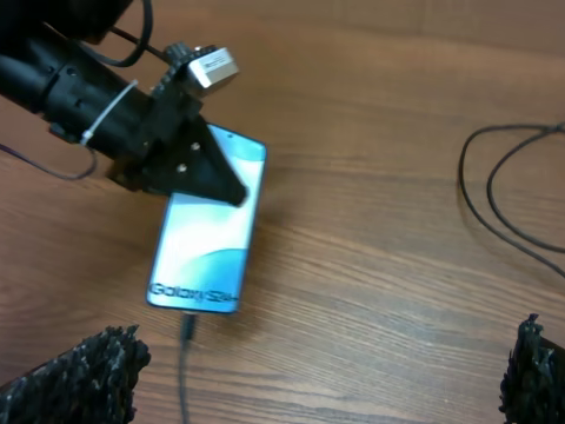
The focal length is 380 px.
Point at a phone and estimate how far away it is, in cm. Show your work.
Pixel: (206, 231)
Endpoints: (166, 211), (252, 229)
Size in the image = √((252 − 166)² + (229 − 211)²) = 88 px
True size ≈ 7.0 cm
Distance from the camera = focal length × true size / size in the image = 380 × 7.0 / 88 = 30.2 cm
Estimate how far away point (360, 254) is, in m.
0.447
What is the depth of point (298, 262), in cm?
44.9
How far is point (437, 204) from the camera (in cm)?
47.1
